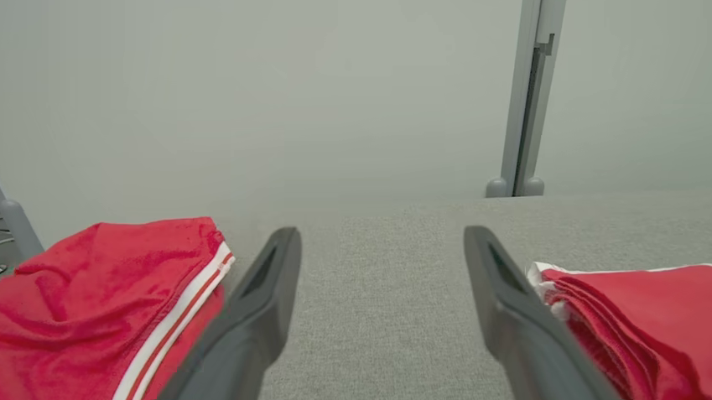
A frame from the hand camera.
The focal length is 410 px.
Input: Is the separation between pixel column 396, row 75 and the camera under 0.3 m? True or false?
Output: False.
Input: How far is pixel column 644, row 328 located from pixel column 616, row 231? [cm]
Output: The straight-line distance between pixel column 644, row 328 and pixel column 616, row 231 is 22.0 cm.
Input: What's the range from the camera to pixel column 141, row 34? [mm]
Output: Pixel column 141, row 34 has a depth from the camera of 696 mm.
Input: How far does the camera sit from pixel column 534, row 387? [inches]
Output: Pixel column 534, row 387 has a depth from the camera of 2.5 in.
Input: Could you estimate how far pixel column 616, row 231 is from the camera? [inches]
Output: The z-distance from the camera to pixel column 616, row 231 is 14.9 in.
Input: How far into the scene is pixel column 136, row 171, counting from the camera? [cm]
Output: Relative to the camera, pixel column 136, row 171 sits at a depth of 81.7 cm.
